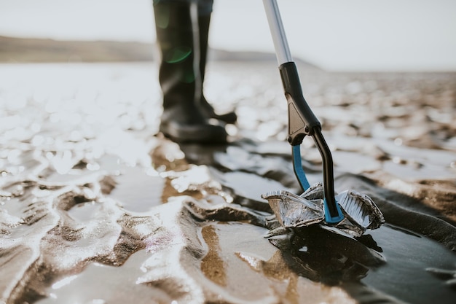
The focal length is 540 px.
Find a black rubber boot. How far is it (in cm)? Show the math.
Position in the image: (202, 68)
Endpoints: (199, 16), (217, 119)
Apparent size = sqrt((217 - 199)^2 + (119 - 16)^2) = 105 px
Real size ≈ 27.6 cm
Distance from the camera = focal length * real size / apparent size = 540 * 27.6 / 105 = 141.9 cm
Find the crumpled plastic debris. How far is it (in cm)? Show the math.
Position in the image: (314, 211)
Endpoints: (261, 196), (384, 218)
Apparent size = sqrt((384 - 261)^2 + (218 - 196)^2) = 125 px
Real size ≈ 14.5 cm
Distance from the camera = focal length * real size / apparent size = 540 * 14.5 / 125 = 62.6 cm
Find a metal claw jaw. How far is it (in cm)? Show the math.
Position in the image: (304, 129)
Endpoints: (283, 63), (334, 224)
Apparent size = sqrt((334 - 283)^2 + (224 - 63)^2) = 169 px
Real size ≈ 20.3 cm
Distance from the camera = focal length * real size / apparent size = 540 * 20.3 / 169 = 64.9 cm
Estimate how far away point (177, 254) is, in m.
0.601
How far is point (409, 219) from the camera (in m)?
0.700
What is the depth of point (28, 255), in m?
0.586
